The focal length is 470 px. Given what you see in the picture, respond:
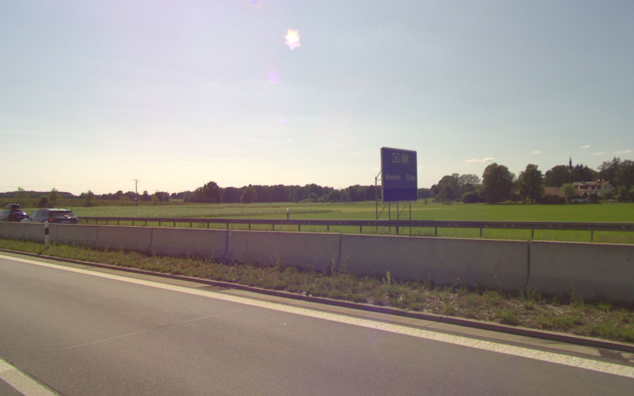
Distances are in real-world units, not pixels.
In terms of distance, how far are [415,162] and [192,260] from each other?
16.9 metres

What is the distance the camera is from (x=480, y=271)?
24.5ft

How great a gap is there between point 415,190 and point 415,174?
36.1 inches

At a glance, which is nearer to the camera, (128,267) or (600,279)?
(600,279)

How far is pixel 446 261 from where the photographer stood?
783 centimetres

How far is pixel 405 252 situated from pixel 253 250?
3.94m

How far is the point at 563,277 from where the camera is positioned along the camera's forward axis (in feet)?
22.0

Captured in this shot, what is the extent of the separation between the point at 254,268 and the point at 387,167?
565 inches

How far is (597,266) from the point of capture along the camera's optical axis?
6.50 metres

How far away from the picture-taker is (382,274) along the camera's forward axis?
842 centimetres

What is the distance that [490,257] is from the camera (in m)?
7.40

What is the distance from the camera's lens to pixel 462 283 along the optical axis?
7445 millimetres

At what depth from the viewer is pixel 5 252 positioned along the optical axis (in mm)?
17534

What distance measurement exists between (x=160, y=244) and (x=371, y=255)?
23.4 ft

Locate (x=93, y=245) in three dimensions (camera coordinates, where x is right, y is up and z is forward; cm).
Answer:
(-763, -157, 1566)

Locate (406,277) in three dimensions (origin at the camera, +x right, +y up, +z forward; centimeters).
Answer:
(155, -132, 810)

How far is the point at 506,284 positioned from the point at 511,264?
0.31m

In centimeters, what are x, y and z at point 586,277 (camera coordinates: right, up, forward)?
(369, -106, 654)

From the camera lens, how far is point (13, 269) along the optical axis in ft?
39.1

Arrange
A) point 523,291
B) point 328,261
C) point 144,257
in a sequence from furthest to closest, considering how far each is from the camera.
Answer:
point 144,257 > point 328,261 > point 523,291

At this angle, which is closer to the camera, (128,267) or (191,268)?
(191,268)

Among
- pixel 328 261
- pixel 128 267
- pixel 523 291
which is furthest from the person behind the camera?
pixel 128 267

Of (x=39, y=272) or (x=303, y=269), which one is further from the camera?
(x=39, y=272)
